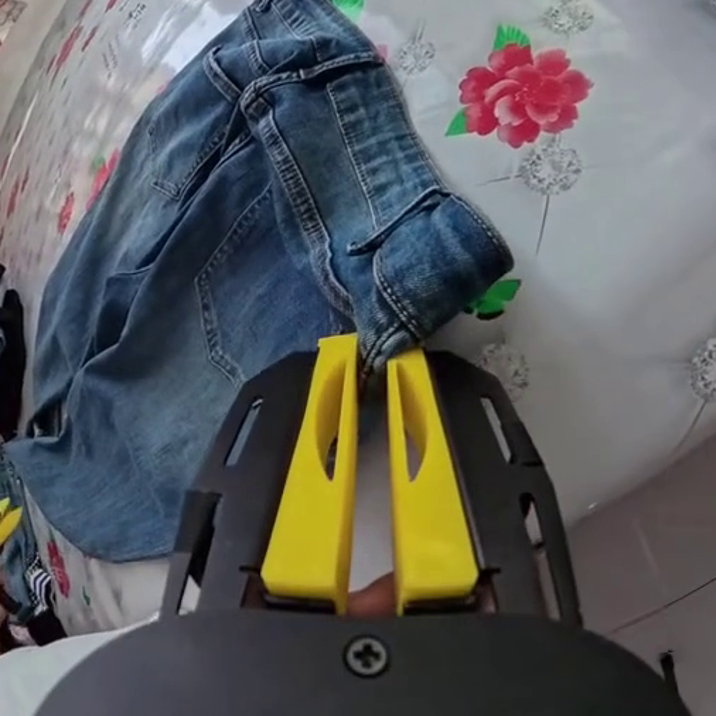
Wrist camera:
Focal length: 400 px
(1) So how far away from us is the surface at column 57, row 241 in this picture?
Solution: Somewhere near 61.4 centimeters.
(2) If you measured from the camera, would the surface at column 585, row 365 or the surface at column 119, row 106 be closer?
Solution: The closer one is the surface at column 585, row 365.
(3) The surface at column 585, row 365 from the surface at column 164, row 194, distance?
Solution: Around 39.6 centimeters, point to point.
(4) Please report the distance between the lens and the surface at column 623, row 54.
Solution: 16.5 centimeters from the camera.
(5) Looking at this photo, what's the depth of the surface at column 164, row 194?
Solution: 35.7 centimeters or so.
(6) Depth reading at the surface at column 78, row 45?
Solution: It's roughly 78.9 centimeters from the lens.
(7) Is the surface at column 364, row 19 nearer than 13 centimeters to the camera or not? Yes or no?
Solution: No.
